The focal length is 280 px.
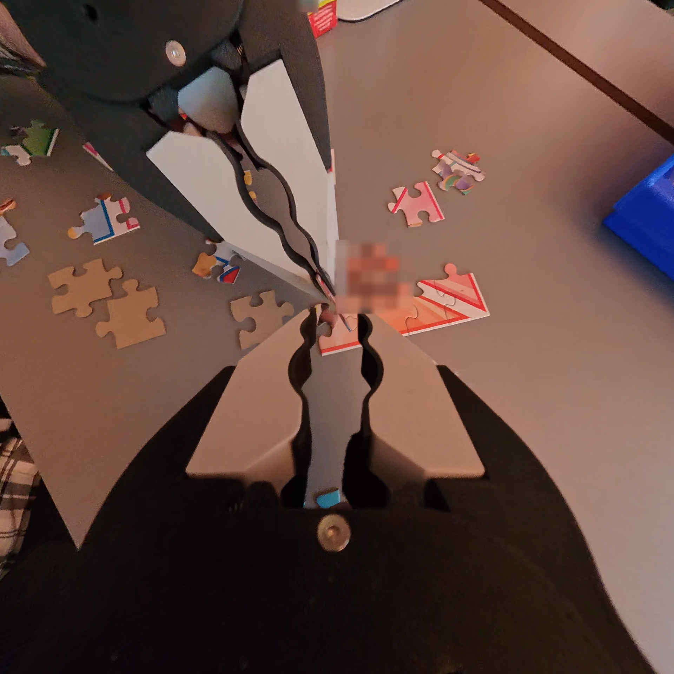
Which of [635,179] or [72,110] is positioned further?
[635,179]

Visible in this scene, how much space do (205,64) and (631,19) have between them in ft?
1.720

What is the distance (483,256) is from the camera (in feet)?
0.762

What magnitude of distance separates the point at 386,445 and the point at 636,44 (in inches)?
21.23

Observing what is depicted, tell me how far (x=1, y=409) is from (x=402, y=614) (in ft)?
1.411

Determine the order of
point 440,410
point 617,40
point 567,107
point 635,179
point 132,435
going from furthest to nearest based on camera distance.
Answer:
1. point 617,40
2. point 567,107
3. point 635,179
4. point 132,435
5. point 440,410

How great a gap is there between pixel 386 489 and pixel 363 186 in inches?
9.39

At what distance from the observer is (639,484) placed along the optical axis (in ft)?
0.615

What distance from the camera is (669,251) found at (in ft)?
0.682

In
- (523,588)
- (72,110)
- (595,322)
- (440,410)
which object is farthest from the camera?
(595,322)

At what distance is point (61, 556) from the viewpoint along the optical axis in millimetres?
239

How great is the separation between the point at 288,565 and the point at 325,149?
0.140 m

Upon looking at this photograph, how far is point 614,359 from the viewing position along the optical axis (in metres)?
0.211

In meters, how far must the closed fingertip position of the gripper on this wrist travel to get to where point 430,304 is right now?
0.098

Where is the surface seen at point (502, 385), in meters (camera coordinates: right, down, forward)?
(0.119, 0.035, 0.203)

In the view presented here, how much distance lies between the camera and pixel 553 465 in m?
0.189

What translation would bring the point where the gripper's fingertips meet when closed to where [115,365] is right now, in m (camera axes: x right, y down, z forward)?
(-0.153, 0.035, 0.042)

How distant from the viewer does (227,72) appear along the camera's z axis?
0.108 m

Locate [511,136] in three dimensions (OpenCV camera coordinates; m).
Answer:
(0.167, -0.192, 0.270)

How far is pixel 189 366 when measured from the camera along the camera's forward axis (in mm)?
197

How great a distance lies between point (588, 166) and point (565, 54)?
15.4 cm

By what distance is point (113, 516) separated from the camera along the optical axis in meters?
0.055

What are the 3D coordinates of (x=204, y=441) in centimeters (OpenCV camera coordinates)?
(-3.2, 2.5, 6.9)

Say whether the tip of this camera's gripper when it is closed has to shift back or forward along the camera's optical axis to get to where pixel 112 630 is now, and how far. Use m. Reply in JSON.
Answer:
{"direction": "back", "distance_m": 0.113}

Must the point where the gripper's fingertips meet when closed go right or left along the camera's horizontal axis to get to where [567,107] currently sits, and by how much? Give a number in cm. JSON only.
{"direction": "right", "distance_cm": 23.1}

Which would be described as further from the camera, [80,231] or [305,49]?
[80,231]

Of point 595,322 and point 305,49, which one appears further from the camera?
point 595,322
